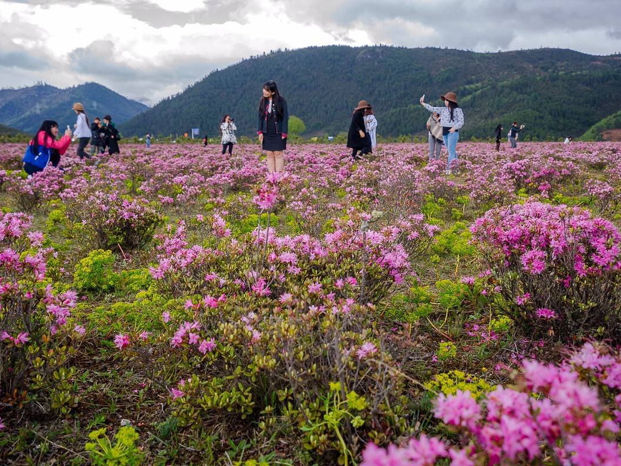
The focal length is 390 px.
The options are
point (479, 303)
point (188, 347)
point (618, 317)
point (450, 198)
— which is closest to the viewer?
point (188, 347)

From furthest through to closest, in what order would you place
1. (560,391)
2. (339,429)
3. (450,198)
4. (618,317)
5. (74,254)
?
(450,198), (74,254), (618,317), (339,429), (560,391)

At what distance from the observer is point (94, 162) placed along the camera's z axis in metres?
15.1

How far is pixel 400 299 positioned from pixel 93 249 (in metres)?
4.39

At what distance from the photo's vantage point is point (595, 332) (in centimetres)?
302

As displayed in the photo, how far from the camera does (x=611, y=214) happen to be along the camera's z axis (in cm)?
739

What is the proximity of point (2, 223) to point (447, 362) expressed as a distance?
10.9 ft

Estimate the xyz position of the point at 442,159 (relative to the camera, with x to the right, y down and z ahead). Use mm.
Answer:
(4768, -2673, 14375)

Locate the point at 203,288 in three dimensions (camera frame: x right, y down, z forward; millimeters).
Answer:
(-829, 427, 3061)

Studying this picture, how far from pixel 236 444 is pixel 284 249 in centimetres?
164

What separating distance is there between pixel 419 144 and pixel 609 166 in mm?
17817

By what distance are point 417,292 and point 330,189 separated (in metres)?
6.30

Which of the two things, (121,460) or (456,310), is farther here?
(456,310)

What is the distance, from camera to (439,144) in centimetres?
1381

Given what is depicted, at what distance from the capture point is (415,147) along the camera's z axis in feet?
84.1

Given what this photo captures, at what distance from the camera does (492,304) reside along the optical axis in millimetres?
3687

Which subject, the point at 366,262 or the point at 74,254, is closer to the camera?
the point at 366,262

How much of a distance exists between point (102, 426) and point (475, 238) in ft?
11.2

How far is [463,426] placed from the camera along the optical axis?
1.26 metres

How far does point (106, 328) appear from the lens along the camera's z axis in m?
3.43

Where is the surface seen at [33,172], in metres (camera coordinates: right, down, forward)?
(-7.15, -1.57, 10.11)

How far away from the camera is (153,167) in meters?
12.3

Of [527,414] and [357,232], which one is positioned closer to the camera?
[527,414]
